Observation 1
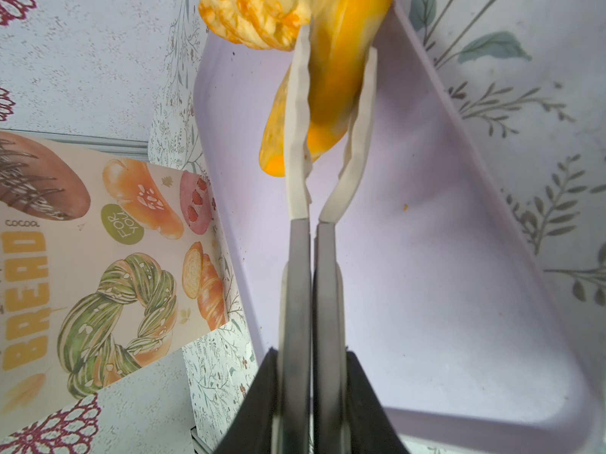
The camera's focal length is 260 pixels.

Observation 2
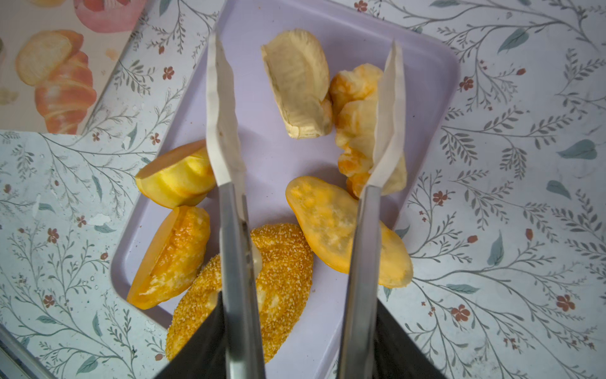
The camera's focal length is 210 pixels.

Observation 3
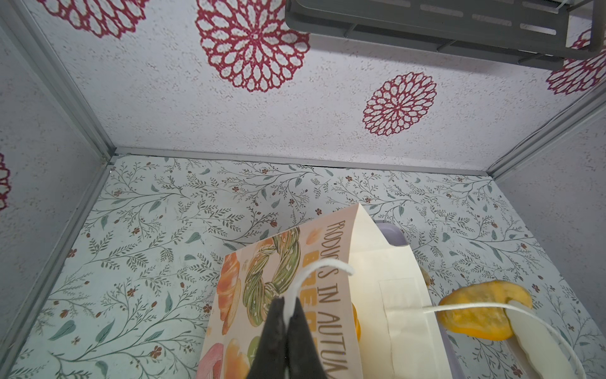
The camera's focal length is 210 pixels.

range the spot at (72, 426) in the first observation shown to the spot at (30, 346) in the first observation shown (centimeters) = 59.0
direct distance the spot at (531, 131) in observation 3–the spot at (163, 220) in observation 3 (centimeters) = 101.3
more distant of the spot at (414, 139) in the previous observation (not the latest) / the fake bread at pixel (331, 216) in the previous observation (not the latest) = spot at (414, 139) in the previous observation (not the latest)
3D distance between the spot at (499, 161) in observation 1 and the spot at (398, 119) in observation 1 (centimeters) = 5.3
